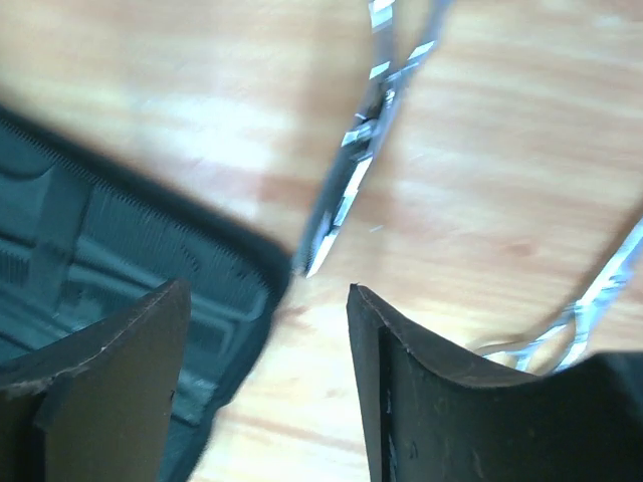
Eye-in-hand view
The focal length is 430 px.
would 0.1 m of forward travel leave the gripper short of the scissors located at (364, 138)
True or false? false
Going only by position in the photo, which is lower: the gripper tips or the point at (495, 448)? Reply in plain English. In the photo, the point at (495, 448) appears lower than the gripper tips.
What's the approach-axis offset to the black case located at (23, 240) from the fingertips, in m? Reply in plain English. Roughly 0.049 m ahead of the tips.
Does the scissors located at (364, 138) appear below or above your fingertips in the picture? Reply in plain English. In the picture, the scissors located at (364, 138) is above the fingertips.
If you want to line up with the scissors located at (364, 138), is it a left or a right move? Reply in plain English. The scissors located at (364, 138)? right.
